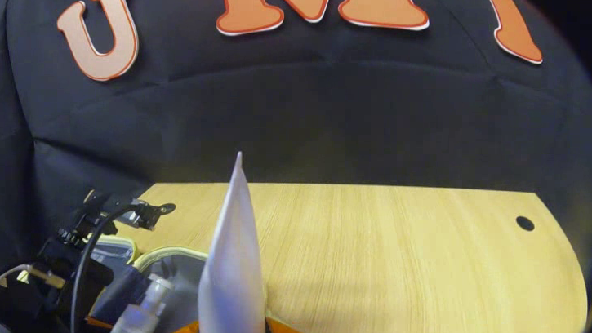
how much further is the surface at [119, 184] than the surface at [258, 20] from the cam
Round it.
Approximately 0.29 m.
Give me the depth of the surface at [371, 257]. Round it.
Approximately 0.40 m.
From this vantage point, how far off is the surface at [334, 254]? Round it.
Approximately 0.41 m.
